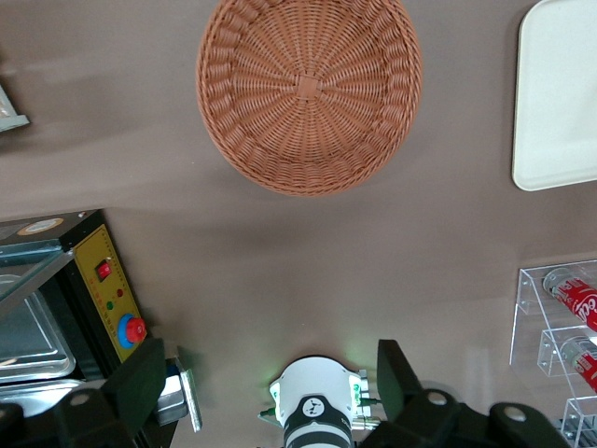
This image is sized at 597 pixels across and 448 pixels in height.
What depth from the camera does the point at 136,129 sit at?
1.786ft

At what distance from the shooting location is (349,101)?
0.51 meters

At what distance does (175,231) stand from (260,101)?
0.26 meters

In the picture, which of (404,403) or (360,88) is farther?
(360,88)

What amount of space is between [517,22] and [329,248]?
1.375 ft

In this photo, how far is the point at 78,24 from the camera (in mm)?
489

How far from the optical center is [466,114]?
534 millimetres

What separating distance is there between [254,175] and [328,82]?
166mm

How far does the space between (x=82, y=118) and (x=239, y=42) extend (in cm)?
26.4

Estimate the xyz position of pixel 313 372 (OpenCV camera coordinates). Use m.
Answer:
(0.024, 0.271, 0.680)

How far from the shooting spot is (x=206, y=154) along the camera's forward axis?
22.02 inches

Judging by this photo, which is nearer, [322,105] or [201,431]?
[322,105]

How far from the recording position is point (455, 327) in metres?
0.69

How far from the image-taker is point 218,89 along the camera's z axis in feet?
1.61

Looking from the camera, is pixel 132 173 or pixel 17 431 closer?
pixel 17 431

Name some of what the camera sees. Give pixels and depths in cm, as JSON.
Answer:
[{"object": "tray", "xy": [560, 94], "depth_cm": 52.2}, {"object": "reddish-brown wicker basket", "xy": [308, 89], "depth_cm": 50.7}]

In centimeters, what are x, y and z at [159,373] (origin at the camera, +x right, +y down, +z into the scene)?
(-5.7, 5.8, 14.4)

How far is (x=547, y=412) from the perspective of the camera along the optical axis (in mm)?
783
